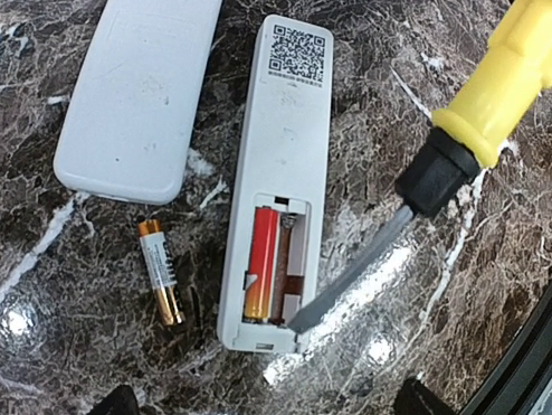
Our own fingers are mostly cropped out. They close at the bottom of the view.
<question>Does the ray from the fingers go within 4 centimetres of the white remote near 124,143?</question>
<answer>no</answer>
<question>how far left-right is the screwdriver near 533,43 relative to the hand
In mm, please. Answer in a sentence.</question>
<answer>Measured left/right from the fingertips, the screwdriver near 533,43 sits 57 millimetres to the right.</answer>
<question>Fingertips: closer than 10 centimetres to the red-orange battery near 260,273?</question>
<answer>yes</answer>
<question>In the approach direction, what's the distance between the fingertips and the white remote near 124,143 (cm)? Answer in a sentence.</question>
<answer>The fingertips would draw even with the white remote near 124,143 after a forward move of 7.6 centimetres.</answer>
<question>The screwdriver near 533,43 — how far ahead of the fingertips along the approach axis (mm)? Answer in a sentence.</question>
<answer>Along the tool axis, the screwdriver near 533,43 sits beyond the tool tip by 10 millimetres.</answer>
